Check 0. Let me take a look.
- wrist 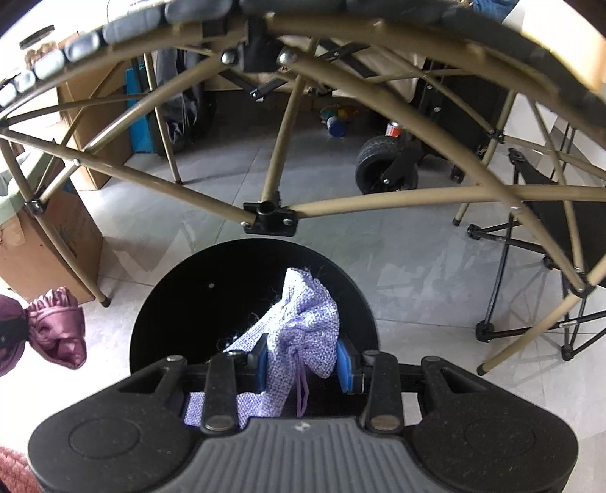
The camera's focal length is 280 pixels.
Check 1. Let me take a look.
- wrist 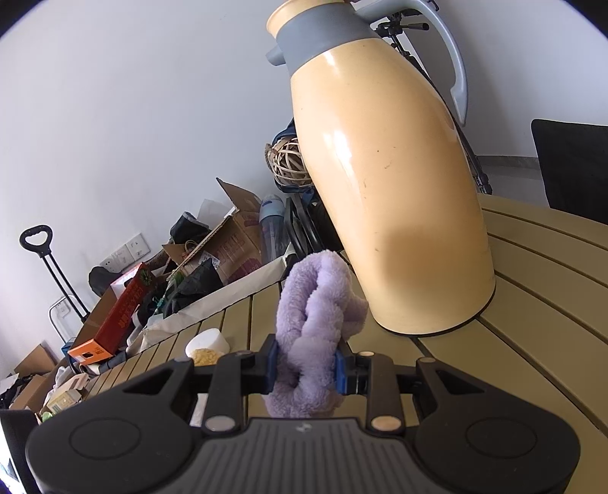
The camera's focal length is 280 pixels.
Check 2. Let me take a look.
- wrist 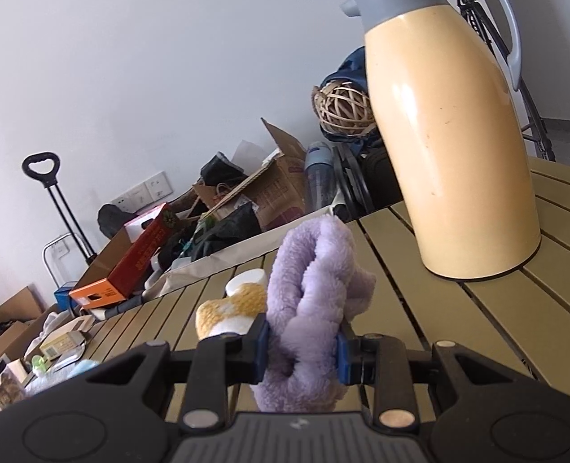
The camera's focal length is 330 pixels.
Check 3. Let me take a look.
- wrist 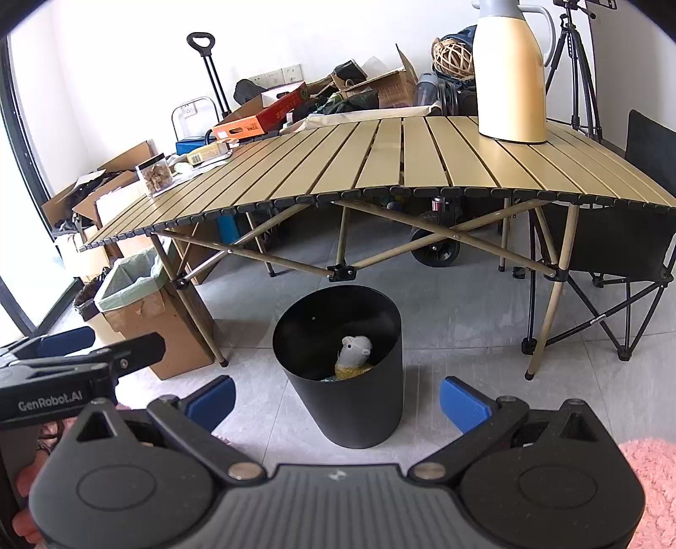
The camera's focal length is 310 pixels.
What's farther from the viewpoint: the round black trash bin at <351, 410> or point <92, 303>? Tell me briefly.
The farther one is point <92, 303>.
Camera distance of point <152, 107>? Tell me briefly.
I'd estimate 1264 mm.
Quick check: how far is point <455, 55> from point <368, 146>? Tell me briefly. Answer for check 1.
Around 113 mm, point to point.
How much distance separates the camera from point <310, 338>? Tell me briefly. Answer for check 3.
Looks like 631 mm.
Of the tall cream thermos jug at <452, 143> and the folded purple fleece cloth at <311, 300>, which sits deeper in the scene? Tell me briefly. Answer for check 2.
That's the tall cream thermos jug.
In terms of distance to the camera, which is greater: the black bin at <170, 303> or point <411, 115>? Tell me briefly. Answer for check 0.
The black bin at <170, 303> is further.
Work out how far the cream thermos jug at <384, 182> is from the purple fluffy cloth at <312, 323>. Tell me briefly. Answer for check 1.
It's about 116 mm.
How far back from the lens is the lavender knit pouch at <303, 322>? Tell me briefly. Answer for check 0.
131 mm.
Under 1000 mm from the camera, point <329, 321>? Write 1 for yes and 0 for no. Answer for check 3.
1
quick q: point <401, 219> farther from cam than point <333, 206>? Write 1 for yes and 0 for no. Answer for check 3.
0
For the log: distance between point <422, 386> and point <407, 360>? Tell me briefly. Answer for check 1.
It's about 160 mm.
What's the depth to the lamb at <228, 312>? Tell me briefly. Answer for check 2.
I'd estimate 337 mm.
